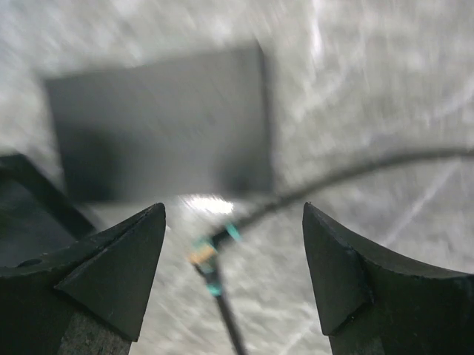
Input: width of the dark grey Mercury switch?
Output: roughly 9.0cm
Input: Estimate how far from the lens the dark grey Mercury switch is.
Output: About 19.8cm from the camera.
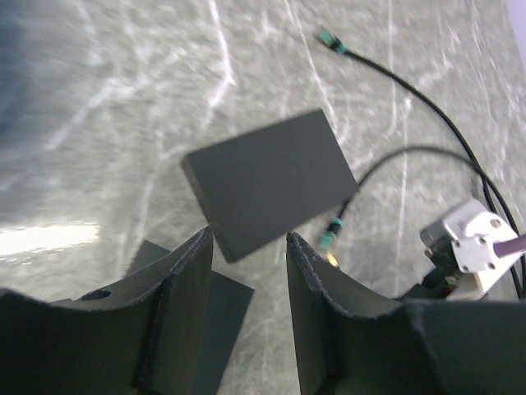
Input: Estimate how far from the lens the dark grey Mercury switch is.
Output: About 29.1cm from the camera.
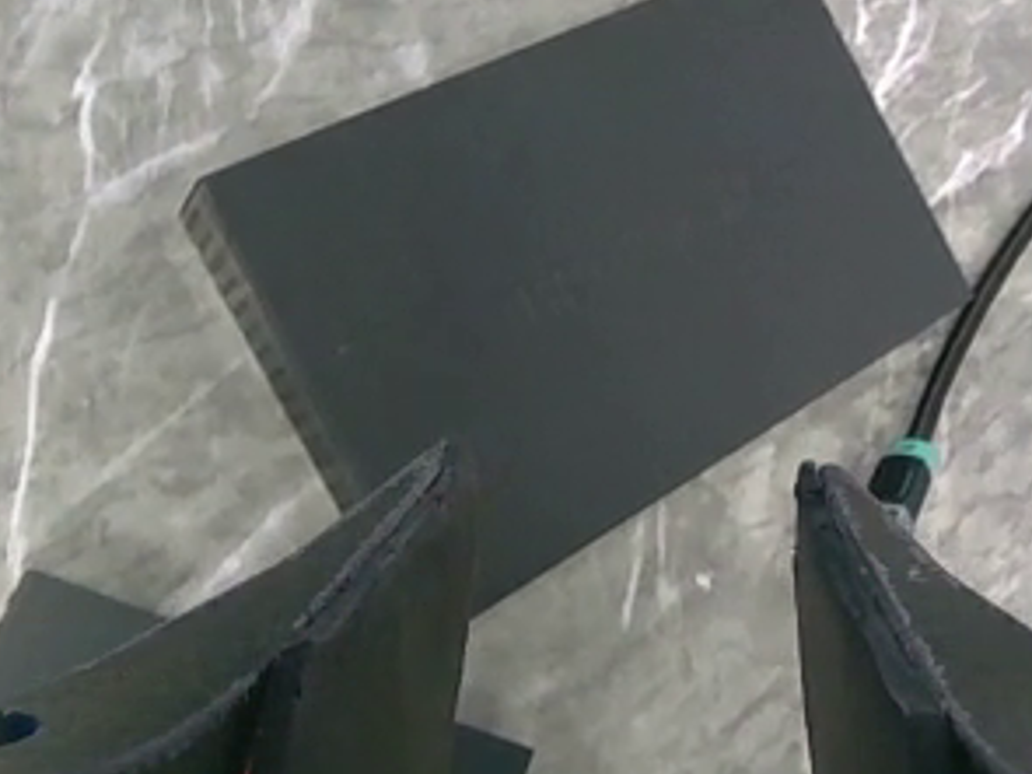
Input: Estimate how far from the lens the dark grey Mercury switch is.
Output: About 29.4cm from the camera.
